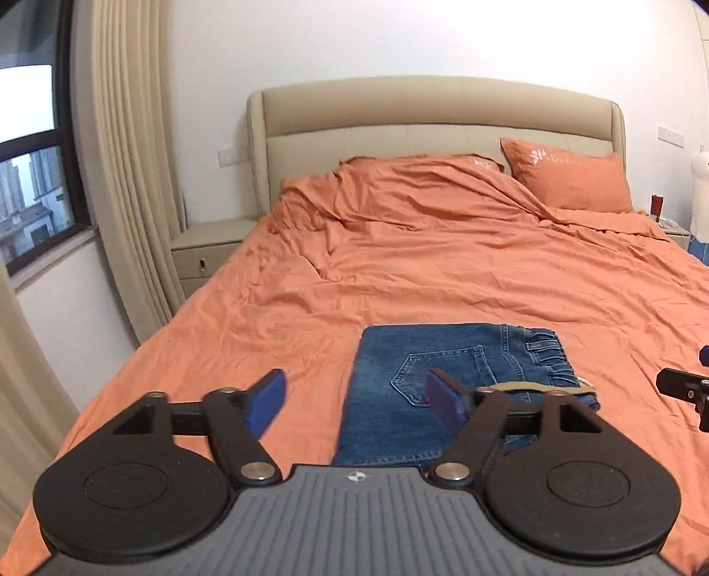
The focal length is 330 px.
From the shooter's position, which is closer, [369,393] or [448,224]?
[369,393]

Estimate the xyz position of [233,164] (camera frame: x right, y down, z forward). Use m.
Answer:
(-0.630, -0.702, 1.554)

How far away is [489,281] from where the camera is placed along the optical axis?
70.3 centimetres

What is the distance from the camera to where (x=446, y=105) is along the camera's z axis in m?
1.277

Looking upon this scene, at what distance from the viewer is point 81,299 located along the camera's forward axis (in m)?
1.008

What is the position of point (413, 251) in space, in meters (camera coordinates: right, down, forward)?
(0.162, -0.122, 0.862)

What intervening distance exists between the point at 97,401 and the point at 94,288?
3.226 feet

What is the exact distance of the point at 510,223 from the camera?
1.006 m

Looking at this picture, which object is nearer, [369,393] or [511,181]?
[369,393]

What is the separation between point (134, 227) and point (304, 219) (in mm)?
810

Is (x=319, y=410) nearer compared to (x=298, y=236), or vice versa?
(x=319, y=410)

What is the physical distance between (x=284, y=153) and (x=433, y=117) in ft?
2.335

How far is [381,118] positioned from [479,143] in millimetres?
468

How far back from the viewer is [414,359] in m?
0.476

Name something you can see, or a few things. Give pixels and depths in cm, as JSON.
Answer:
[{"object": "folded jeans", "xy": [391, 358], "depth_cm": 48.8}]

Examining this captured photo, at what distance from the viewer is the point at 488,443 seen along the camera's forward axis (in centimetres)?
6.8

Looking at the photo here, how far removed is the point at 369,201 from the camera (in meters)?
1.118

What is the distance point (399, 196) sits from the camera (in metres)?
1.109
